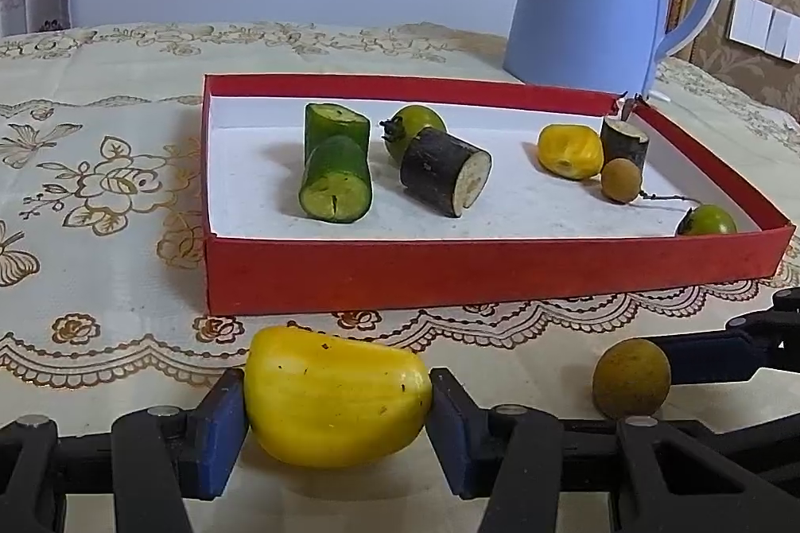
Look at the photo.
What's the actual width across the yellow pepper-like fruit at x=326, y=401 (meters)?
I'd put it at 0.044 m.
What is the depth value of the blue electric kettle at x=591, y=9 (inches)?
About 18.9 in.
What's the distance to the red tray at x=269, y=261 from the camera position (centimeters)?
Roughly 20.6 cm from the viewpoint.
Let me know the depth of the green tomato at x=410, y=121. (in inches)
I'd estimate 12.4 in.
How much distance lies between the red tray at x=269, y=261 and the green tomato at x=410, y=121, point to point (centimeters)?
Close to 14.6 cm.
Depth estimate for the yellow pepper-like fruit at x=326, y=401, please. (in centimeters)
I'd say 13.6 cm.
